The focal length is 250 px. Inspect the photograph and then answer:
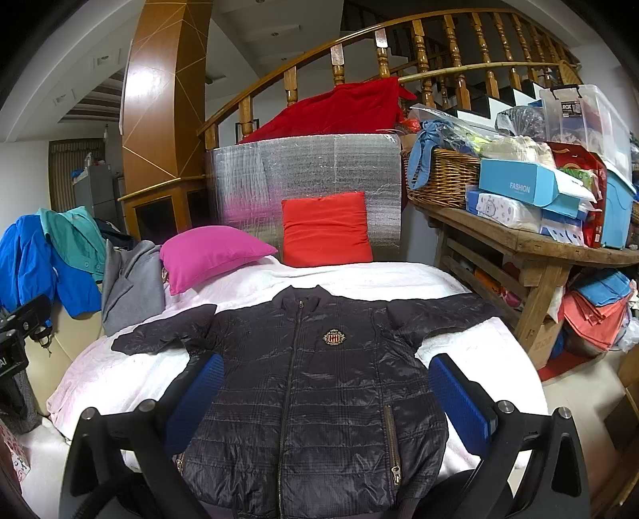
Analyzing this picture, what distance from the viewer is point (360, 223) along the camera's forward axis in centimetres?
110.3

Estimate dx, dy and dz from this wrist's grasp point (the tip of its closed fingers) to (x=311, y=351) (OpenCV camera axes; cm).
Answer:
(-2.7, 11.0, 36.4)

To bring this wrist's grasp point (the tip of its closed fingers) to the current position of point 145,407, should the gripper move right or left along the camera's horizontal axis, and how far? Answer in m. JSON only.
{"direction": "left", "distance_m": 0.065}

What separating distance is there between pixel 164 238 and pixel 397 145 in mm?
1239

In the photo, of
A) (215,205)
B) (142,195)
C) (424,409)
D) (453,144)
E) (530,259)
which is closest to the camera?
(424,409)

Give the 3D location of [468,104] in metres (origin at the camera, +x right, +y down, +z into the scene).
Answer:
(0.844, -1.029, 0.962)

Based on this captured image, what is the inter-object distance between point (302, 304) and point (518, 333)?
702 mm

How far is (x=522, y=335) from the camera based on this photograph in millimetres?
588

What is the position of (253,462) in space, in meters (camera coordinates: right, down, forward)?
(-0.102, 0.262, 0.274)

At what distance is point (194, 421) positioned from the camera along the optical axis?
0.249 feet

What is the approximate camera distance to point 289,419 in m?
0.341

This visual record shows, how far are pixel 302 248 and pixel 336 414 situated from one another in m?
0.799

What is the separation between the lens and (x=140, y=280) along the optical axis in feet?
2.383

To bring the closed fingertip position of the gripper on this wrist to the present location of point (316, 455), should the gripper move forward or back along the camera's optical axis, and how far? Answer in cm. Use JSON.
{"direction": "forward", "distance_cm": 15.4}

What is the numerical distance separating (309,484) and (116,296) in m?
0.854

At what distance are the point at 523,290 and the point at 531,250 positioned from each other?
277mm

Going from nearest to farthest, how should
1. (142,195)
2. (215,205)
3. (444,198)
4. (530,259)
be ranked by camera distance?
(530,259), (444,198), (142,195), (215,205)

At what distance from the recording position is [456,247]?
43.65 inches

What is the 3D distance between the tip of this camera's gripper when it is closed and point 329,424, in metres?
0.274

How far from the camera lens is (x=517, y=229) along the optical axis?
0.483m

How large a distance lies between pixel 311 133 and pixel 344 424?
1.169 meters

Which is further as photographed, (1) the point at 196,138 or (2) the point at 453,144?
(1) the point at 196,138

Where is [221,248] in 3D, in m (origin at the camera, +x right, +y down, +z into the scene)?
(-0.344, -0.110, 0.766)

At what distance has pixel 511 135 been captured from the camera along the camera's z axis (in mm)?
736

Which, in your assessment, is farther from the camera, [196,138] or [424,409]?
[196,138]

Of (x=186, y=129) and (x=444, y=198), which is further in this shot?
(x=186, y=129)

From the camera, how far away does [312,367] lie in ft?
1.469
